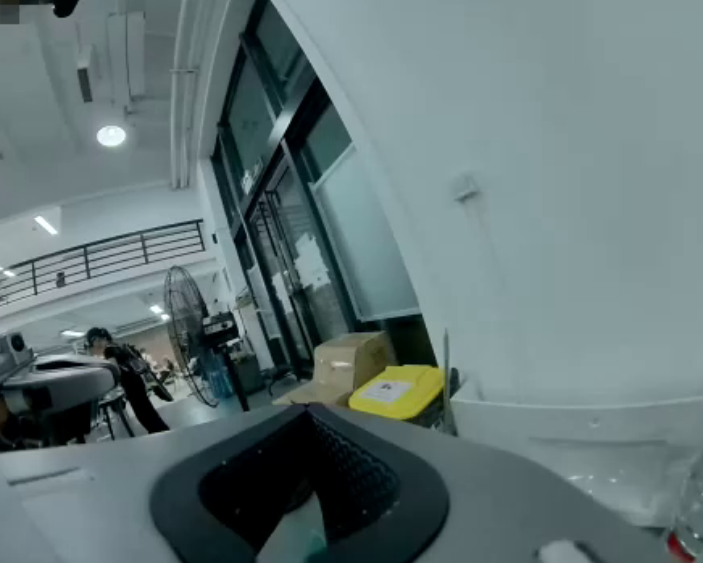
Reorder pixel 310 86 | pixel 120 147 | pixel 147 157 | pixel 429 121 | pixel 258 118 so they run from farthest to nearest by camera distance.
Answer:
pixel 147 157
pixel 120 147
pixel 258 118
pixel 310 86
pixel 429 121

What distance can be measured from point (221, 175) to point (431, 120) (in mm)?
4501

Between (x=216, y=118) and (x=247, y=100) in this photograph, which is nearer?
(x=247, y=100)

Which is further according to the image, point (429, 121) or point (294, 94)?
point (294, 94)

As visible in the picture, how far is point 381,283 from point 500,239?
1051mm

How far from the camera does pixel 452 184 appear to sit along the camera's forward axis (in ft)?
2.885

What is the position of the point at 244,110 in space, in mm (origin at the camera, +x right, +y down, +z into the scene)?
(-1408, -2426, 2809)

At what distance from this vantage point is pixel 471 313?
3.155ft

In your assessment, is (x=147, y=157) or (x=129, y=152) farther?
(x=147, y=157)

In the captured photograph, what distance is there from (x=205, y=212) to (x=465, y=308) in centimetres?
523.1

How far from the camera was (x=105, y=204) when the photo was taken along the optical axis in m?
3.623

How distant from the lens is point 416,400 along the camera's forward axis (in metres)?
0.898

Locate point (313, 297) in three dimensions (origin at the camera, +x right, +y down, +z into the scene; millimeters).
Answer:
(-406, 174, 2603)

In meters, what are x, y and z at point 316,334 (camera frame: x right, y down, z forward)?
(-0.394, 0.619, 2.766)

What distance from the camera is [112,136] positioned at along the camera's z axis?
8.654 feet

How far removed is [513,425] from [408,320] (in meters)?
1.266

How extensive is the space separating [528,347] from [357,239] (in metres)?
1.347

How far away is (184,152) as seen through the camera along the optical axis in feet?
12.830

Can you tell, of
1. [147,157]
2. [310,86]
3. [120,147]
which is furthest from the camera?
[147,157]

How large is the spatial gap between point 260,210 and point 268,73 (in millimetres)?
1640

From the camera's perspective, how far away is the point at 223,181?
409.5 centimetres

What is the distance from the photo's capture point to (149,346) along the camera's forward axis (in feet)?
14.098

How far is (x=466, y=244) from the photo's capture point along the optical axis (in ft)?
2.993
